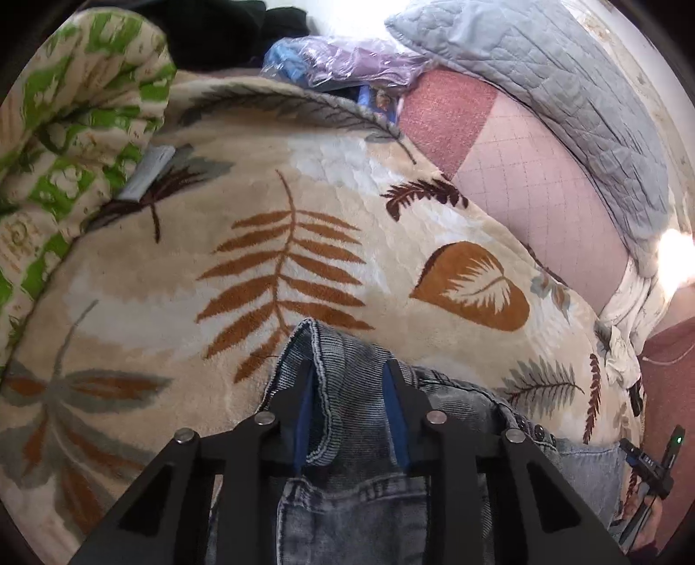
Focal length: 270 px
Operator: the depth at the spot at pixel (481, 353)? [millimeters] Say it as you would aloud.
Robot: one hundred ninety-five millimetres
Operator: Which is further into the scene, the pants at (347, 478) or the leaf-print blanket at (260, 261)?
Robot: the leaf-print blanket
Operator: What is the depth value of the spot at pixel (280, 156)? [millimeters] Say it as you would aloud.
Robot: two hundred three millimetres
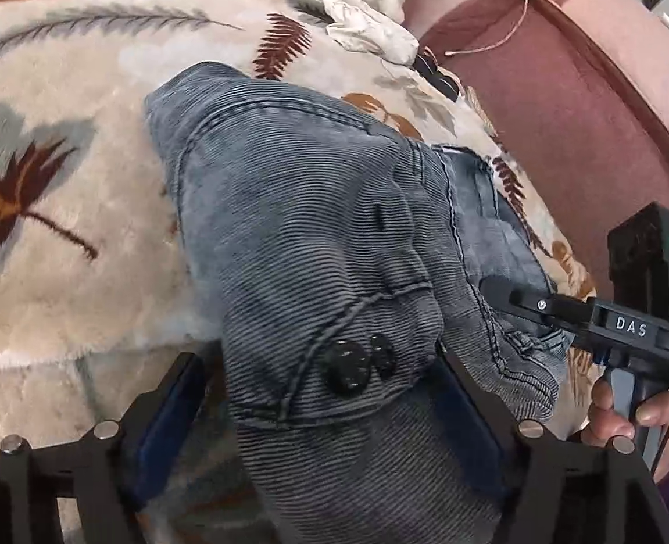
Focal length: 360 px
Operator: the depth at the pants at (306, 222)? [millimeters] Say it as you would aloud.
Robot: one hundred ten millimetres
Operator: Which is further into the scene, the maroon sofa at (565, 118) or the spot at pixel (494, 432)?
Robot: the maroon sofa at (565, 118)
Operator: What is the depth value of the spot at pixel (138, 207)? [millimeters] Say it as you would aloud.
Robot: one hundred thirty-nine millimetres
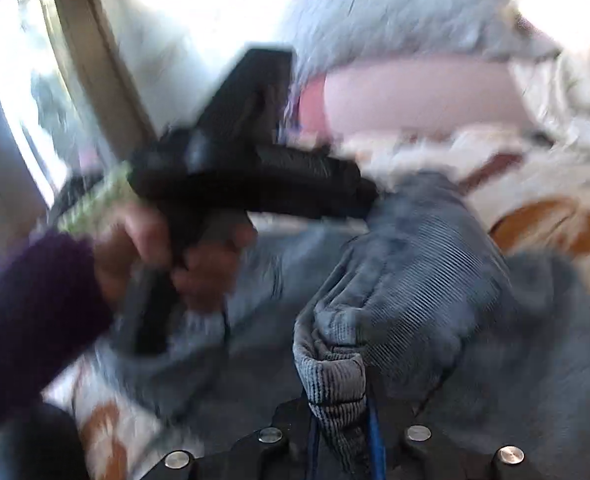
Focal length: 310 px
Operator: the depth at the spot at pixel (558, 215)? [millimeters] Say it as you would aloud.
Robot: two hundred twenty-seven millimetres
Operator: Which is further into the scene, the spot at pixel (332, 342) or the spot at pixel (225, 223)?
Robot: the spot at pixel (225, 223)
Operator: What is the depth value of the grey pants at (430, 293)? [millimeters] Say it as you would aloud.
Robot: one hundred twenty millimetres
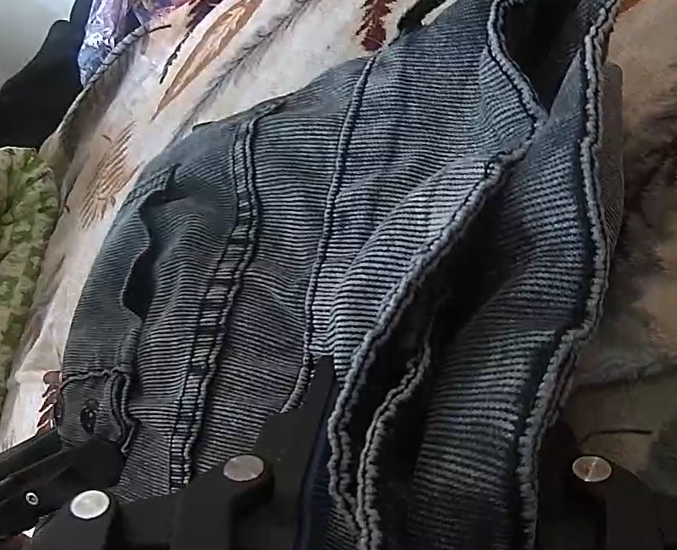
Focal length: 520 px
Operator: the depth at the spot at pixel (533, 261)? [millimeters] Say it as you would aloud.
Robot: eighty-three millimetres
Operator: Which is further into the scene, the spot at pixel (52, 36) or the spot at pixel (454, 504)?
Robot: the spot at pixel (52, 36)
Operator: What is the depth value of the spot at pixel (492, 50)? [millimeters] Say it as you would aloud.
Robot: one hundred seven millimetres
